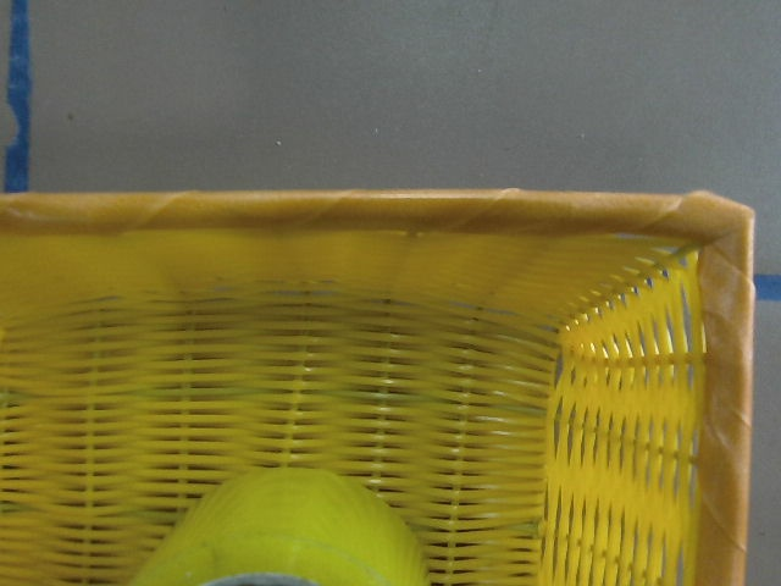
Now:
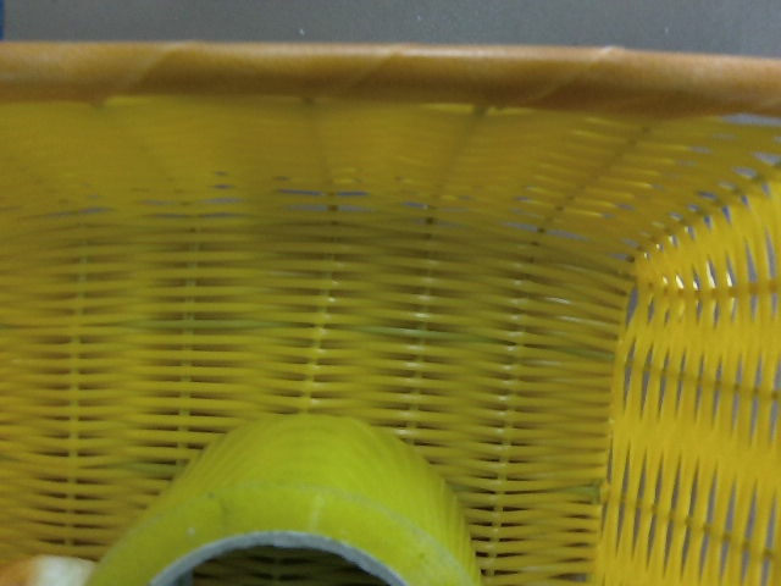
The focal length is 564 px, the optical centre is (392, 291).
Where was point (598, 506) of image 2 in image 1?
[538, 540]
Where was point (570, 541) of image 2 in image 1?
[514, 571]
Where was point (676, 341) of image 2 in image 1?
[592, 401]
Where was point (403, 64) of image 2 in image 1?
[348, 205]
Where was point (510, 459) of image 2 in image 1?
[461, 502]
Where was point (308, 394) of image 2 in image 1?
[288, 450]
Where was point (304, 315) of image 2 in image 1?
[284, 383]
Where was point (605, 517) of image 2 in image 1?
[544, 549]
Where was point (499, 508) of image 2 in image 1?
[452, 544]
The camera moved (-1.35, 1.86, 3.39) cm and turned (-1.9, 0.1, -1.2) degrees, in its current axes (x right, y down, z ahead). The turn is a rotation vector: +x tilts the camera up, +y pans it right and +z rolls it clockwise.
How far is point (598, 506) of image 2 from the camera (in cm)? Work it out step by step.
In image 1: (538, 540)
Lens distortion: small
Without the rotation = (538, 540) rotated by (1.9, -0.1, 1.2) degrees = (530, 521)
Shift in x = 530 - 598 = -68 px
Pixels from centre = 530 - 392 = 138 px
Depth = (focal length × move right - pixels from centre × move ahead) / shift = (564 × (-1.35) - 138 × 3.39) / (-68) = (-761.4 - 467.82) / (-68) = -1229.22 / (-68) = 18.1 cm
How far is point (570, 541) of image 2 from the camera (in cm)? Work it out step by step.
In image 1: (514, 571)
Lens distortion: small
Without the rotation = (514, 571) rotated by (1.9, -0.1, 1.2) degrees = (505, 550)
Shift in x = 505 - 570 = -65 px
Pixels from centre = 505 - 392 = 113 px
Depth = (focal length × move right - pixels from centre × move ahead) / shift = (564 × (-1.35) - 113 × 3.39) / (-65) = (-761.4 - 383.07) / (-65) = -1144.47 / (-65) = 17.6 cm
